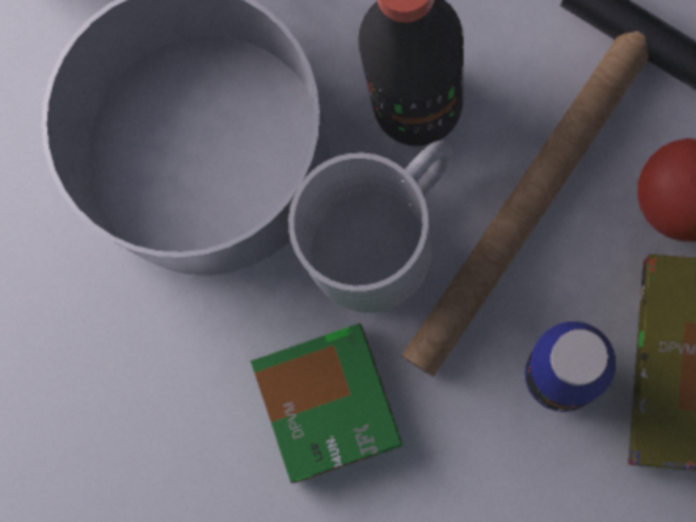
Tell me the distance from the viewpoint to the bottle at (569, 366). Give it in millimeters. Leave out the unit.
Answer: 795
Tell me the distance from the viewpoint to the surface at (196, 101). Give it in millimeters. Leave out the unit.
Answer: 970
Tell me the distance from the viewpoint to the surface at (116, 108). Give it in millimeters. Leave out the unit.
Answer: 973
